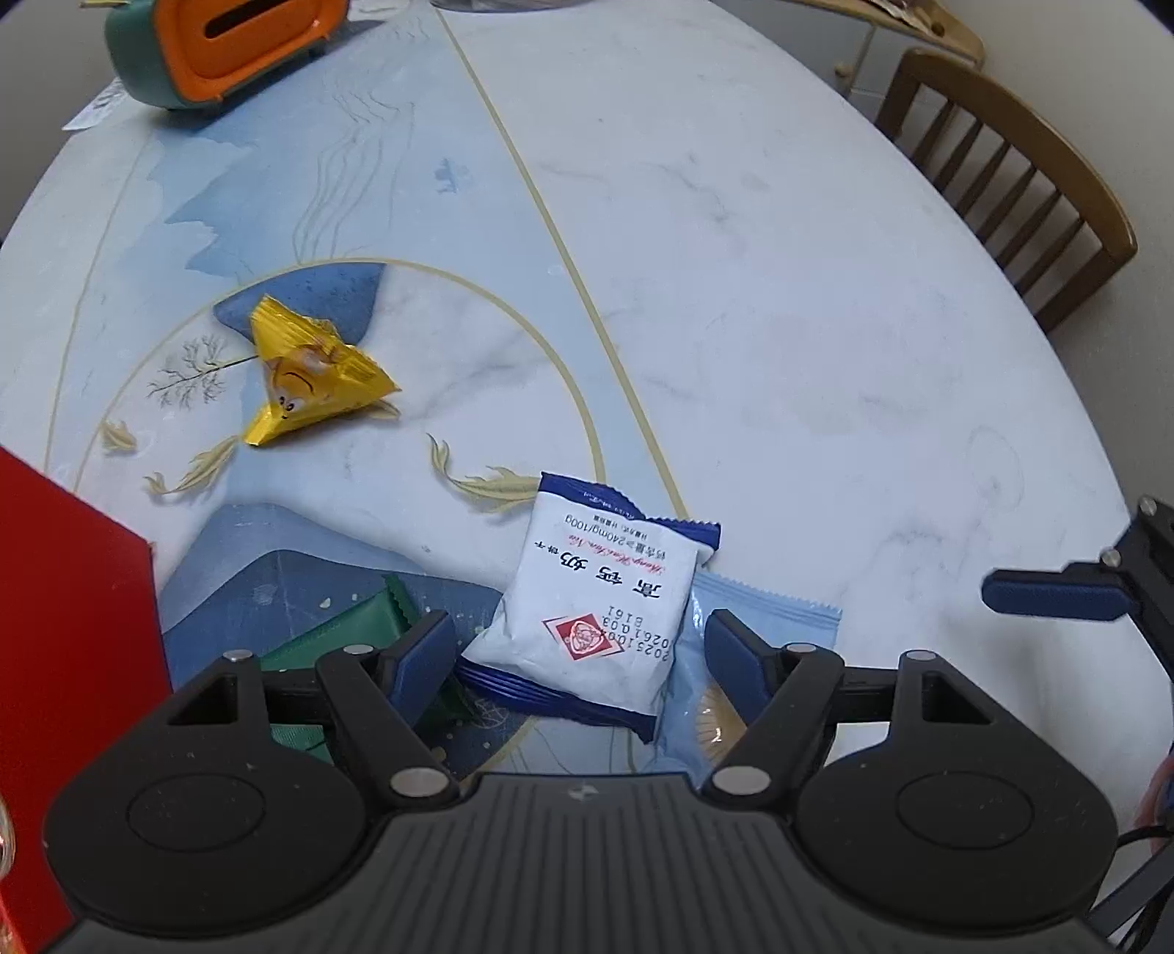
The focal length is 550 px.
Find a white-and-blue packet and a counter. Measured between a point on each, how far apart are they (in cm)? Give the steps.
White-and-blue packet: at (598, 609), depth ~ 16.1 cm
Counter: at (770, 243), depth ~ 25.4 cm
Difference across the image ~ 18.8 cm
Depth difference = 25.4 - 16.1 = 9.3 cm
Total distance = sqrt(difference across the image**2 + depth difference**2) = sqrt(18.8**2 + 9.3**2) = 21.0 cm
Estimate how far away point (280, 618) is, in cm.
16.7
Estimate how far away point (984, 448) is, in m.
0.22
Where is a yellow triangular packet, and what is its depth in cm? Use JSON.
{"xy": [309, 379], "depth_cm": 17.2}
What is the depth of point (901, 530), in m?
0.20
